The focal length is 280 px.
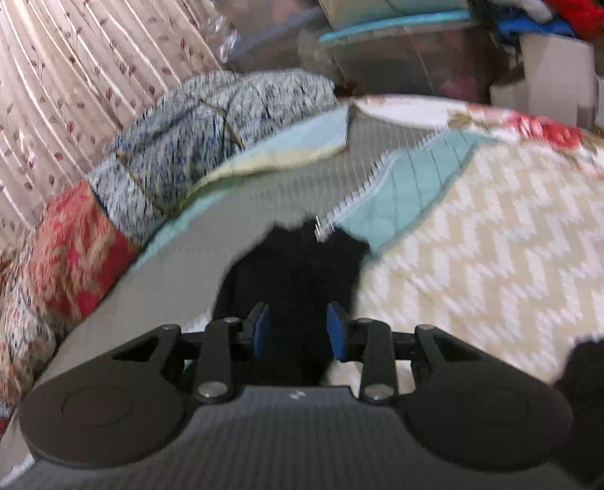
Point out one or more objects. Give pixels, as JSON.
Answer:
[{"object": "black pants", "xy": [302, 264]}]

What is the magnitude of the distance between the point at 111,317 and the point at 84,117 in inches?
34.85

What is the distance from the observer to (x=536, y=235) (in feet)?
0.57

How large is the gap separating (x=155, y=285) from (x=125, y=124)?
86.4 centimetres

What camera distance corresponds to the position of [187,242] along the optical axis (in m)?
0.45

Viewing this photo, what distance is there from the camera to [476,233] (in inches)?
8.21

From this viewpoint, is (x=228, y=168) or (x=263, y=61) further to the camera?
(x=263, y=61)

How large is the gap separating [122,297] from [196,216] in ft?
0.67

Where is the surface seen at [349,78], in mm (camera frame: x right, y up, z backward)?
(129, 392, -584)

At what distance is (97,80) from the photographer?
29.97 inches

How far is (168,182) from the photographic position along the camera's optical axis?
0.51 meters

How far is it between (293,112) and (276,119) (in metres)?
0.04

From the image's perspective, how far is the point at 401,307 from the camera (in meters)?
0.20

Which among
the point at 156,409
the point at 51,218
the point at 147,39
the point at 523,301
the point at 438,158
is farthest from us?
the point at 147,39

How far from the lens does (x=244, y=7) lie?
735 millimetres

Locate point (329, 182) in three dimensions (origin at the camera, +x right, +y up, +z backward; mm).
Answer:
(46, 81, -370)

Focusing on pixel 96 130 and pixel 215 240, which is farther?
pixel 96 130

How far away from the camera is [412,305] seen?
0.20 metres
